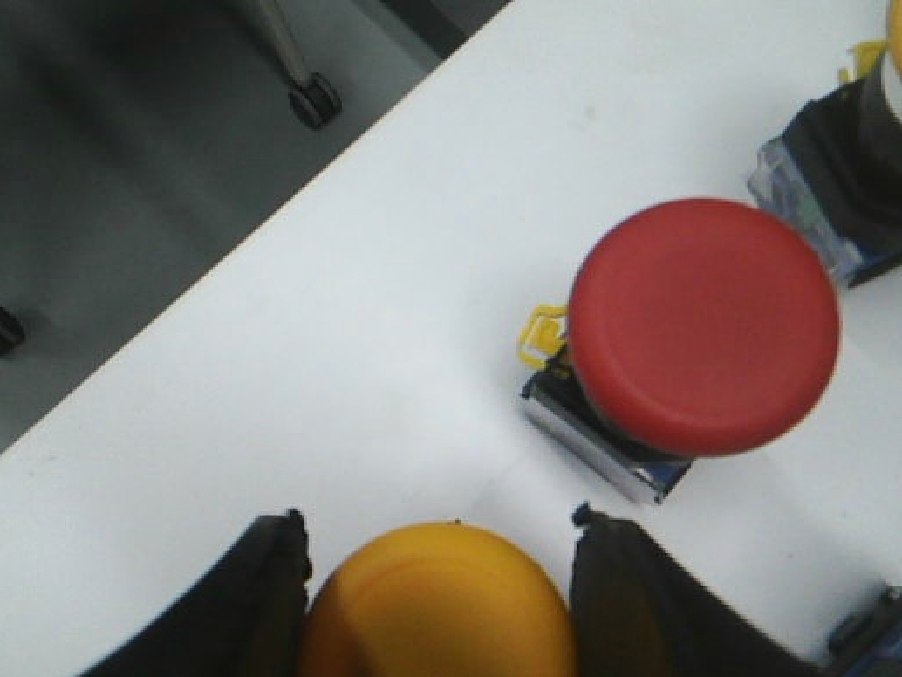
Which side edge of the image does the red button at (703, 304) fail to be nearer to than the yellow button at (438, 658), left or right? left
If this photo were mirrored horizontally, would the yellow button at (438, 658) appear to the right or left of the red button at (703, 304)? right
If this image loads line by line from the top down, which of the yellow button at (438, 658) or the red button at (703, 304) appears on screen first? the red button
